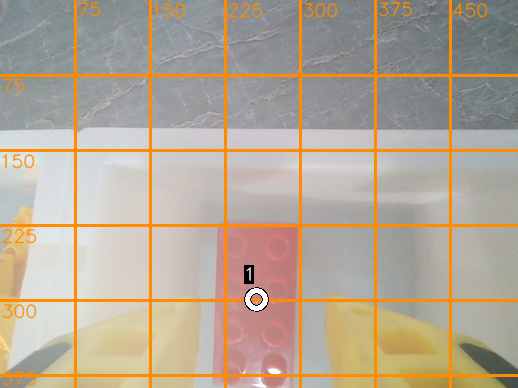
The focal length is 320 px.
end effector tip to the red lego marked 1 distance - 1.4 cm
